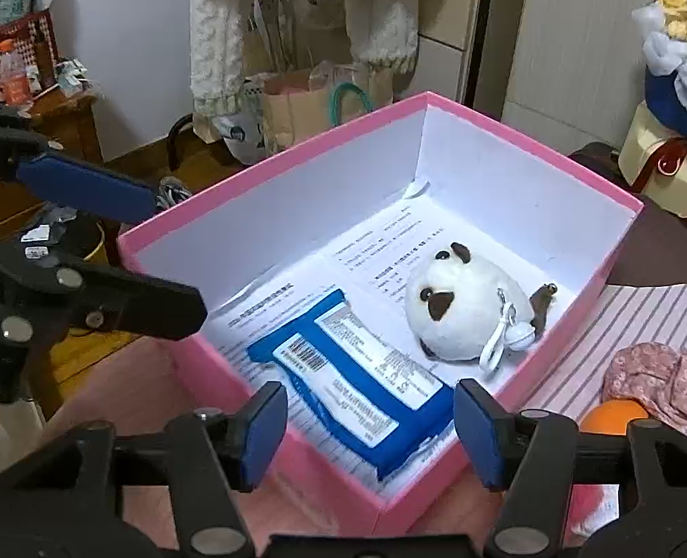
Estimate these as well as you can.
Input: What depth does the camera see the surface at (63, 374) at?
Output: 105.9 centimeters.
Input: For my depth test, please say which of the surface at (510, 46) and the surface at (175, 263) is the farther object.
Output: The surface at (510, 46).
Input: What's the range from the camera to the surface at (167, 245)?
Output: 29.3 centimeters.
